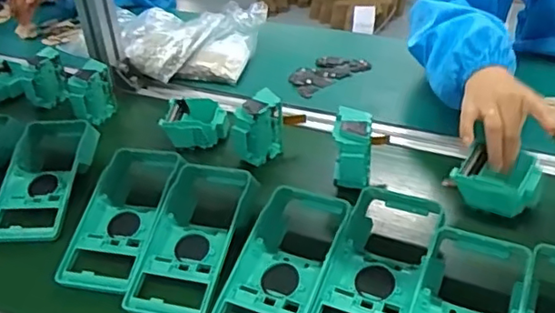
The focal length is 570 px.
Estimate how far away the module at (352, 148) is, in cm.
65.2
